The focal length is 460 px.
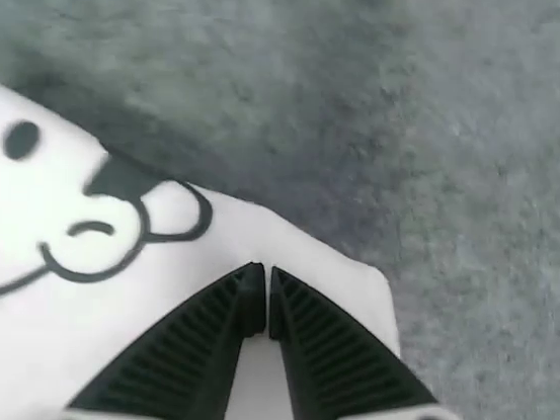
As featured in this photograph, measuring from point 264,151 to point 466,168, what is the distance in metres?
0.092

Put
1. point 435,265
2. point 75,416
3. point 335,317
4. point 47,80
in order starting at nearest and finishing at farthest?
point 75,416 → point 335,317 → point 47,80 → point 435,265

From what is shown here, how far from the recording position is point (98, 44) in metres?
0.156

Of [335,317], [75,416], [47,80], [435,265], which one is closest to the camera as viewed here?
[75,416]

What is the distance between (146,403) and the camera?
83 mm

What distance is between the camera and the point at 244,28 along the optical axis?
17.1 cm

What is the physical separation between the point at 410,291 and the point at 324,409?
0.383 ft

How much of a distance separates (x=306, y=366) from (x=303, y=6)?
14.1cm

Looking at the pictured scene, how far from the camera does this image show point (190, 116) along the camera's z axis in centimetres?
16.4

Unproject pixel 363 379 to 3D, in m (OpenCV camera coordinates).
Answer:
(0.016, 0.033, 0.088)

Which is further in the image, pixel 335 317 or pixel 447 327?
pixel 447 327

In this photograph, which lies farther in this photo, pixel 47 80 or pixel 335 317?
pixel 47 80

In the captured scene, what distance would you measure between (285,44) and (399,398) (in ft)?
0.449

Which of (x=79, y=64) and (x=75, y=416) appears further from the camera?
(x=79, y=64)

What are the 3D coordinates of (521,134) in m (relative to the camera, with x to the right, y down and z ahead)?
(0.112, -0.035, 0.208)

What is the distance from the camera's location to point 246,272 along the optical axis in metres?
0.127

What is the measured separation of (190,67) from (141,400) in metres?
0.118

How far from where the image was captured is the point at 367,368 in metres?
0.091

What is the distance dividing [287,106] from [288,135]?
0.036ft

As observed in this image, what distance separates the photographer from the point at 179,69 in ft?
0.538

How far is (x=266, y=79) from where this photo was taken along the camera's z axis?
0.173 m

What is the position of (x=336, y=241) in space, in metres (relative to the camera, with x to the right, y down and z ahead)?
(0.022, 0.012, 0.180)

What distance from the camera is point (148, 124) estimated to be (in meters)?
0.160
